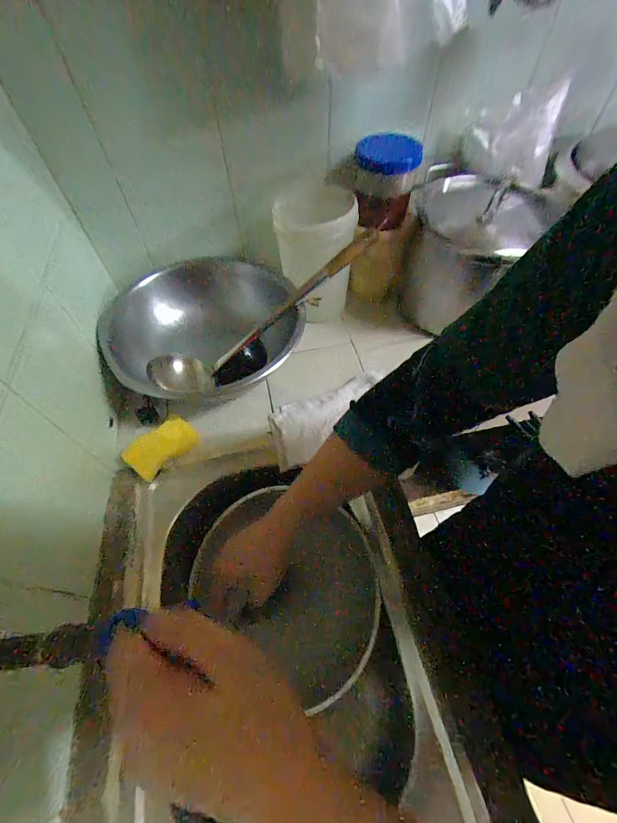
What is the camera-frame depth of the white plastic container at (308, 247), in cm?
72.5
